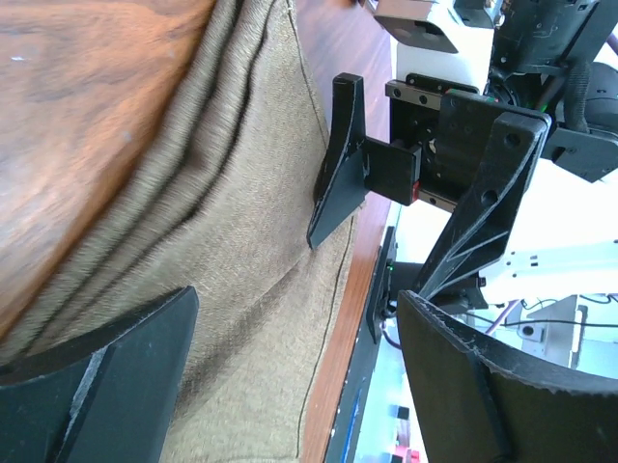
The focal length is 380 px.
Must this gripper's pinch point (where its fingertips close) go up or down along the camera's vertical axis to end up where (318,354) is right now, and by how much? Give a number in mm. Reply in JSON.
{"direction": "down", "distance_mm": 79}

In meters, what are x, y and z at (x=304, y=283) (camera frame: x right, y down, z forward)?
(-0.008, 0.036, 0.282)

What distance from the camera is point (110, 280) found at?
0.396 feet

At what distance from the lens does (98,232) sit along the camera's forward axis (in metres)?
0.115

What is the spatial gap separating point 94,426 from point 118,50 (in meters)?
0.107

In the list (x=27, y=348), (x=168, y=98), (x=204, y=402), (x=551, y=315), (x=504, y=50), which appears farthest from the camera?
(x=551, y=315)

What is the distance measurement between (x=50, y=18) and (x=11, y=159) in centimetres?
3.9

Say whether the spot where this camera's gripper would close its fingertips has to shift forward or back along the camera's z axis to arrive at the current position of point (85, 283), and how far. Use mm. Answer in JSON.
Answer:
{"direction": "back", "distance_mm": 36}

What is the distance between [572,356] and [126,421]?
2.915 feet

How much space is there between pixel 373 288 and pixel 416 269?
8.0 cm

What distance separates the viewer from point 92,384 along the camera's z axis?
0.078m

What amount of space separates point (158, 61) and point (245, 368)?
0.152m

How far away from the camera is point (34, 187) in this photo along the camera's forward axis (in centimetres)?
9.7

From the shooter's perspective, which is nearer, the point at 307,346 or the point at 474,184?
the point at 474,184

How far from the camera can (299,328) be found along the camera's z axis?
27.8cm

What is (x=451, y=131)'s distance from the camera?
0.759 feet

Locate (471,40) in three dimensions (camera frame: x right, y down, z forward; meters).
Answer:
(0.086, -0.106, 0.204)

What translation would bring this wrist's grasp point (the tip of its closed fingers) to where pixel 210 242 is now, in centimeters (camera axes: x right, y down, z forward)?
(-3.8, -2.1, 1.8)

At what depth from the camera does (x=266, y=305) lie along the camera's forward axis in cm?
22.1

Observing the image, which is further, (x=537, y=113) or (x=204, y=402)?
(x=537, y=113)

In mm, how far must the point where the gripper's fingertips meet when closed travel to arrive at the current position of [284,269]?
96

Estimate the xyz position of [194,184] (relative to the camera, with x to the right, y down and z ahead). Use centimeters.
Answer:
(-5.0, -2.1, 15.6)

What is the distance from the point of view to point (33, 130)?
0.096 meters

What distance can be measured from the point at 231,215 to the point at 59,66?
93 millimetres

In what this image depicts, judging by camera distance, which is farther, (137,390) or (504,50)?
(504,50)

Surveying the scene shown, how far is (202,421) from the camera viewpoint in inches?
6.59

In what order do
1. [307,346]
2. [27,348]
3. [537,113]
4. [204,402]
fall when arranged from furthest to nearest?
[307,346] > [537,113] > [204,402] > [27,348]
